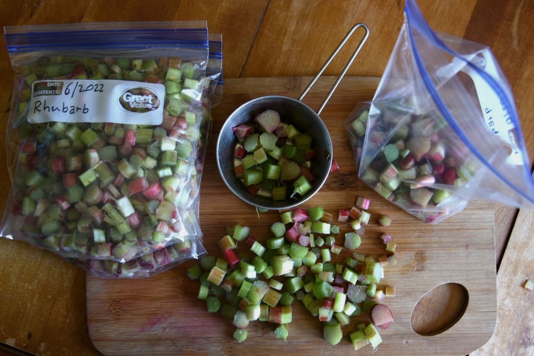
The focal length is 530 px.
The zip-top plastic freezer bag at x=187, y=245 lies at a distance from the hole in cutting board at x=439, y=309 of about 9.2 in.
A straight line from the metal measuring cup at x=294, y=118 to the white label on bag at x=96, y=101 would be 6.6 in long.
The estimated depth of the white label on bag at x=96, y=101 from the camera is 16.5 in.
The metal measuring cup at x=294, y=118 appears at a camera distance of 18.6 in.
The blue zipper seal on bag at x=102, y=38 and the spot at pixel x=352, y=226 are 10.7 in apart.
The camera sees the zip-top plastic freezer bag at x=187, y=245 at a depth of 17.8 in.
